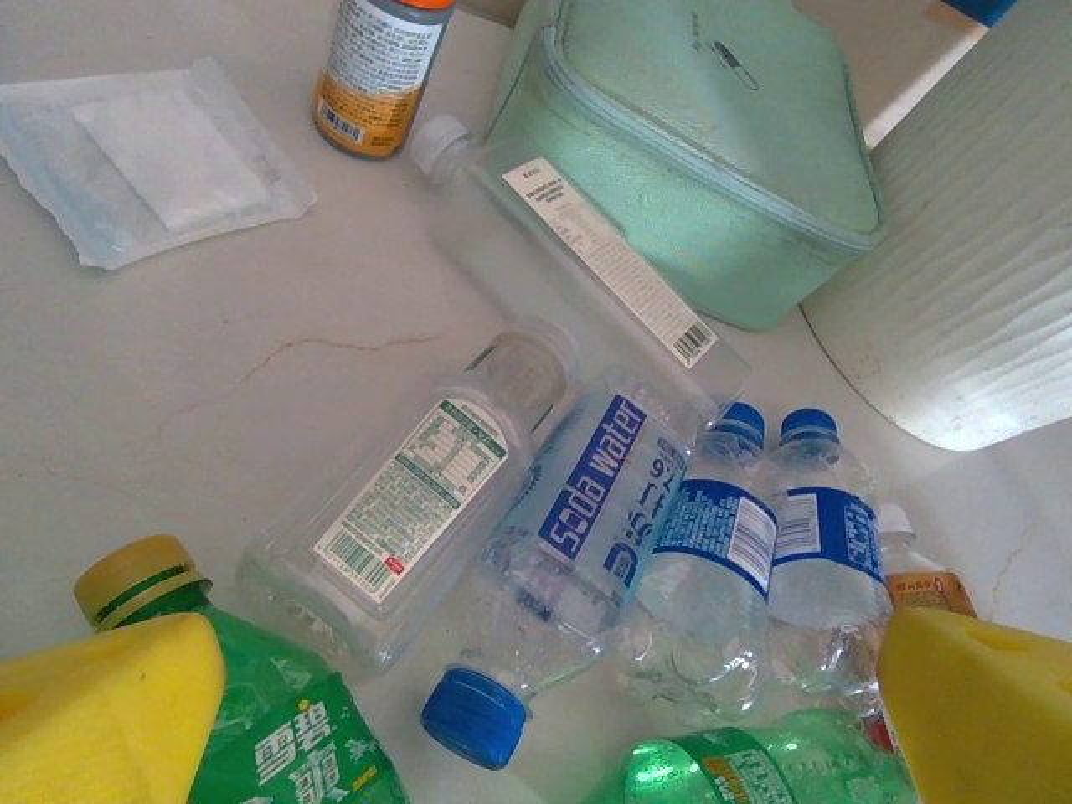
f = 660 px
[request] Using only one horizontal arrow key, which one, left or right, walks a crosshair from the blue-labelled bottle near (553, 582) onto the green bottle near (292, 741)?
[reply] left
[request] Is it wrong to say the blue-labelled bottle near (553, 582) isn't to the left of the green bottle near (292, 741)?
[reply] no
